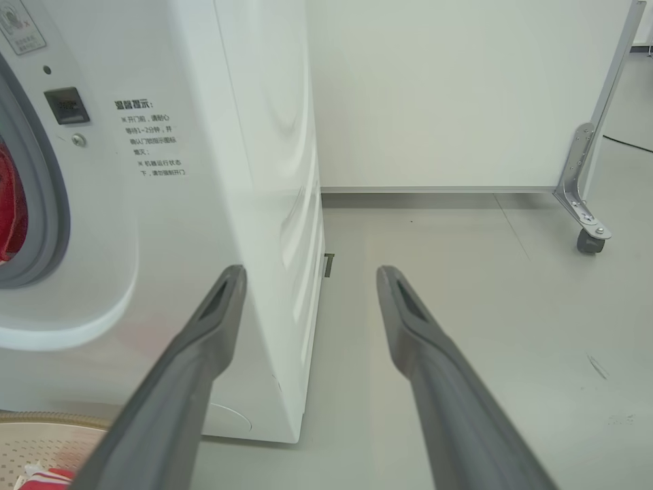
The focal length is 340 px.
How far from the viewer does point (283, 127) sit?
0.40 metres

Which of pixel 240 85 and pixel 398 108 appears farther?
pixel 398 108

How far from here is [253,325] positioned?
0.966 feet

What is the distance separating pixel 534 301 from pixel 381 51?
623 millimetres

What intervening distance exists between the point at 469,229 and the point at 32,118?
0.90 m

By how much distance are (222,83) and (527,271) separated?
771mm

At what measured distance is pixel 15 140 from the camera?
8.46 inches

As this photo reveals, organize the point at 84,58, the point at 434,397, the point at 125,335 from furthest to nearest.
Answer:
the point at 125,335, the point at 84,58, the point at 434,397

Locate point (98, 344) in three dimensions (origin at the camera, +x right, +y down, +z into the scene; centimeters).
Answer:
(-24.6, 10.5, 32.4)

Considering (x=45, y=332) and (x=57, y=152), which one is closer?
(x=57, y=152)

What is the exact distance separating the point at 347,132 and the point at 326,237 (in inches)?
10.81

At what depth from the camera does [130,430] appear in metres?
0.05

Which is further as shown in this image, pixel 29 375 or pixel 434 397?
pixel 29 375

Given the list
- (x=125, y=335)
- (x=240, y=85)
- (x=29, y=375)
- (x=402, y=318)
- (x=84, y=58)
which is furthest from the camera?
(x=29, y=375)

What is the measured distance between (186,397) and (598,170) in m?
1.42

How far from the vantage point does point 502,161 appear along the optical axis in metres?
0.89

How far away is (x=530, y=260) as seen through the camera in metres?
0.80

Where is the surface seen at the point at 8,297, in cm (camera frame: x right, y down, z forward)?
(-35.1, 5.7, 32.2)

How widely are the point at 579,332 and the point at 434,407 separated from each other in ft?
2.38

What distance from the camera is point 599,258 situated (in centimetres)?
79.5

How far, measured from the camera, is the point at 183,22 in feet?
0.56

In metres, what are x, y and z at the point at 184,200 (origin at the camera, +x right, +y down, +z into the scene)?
(-0.098, -0.031, 0.220)

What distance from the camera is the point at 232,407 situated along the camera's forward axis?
39.2 centimetres
